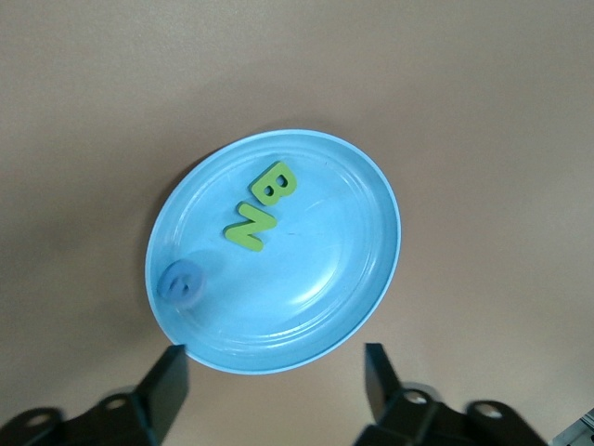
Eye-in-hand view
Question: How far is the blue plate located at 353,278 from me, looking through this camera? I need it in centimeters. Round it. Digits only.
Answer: 31

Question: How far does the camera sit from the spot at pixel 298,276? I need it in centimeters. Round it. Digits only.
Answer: 30

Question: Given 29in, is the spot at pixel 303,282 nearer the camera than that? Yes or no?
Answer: yes

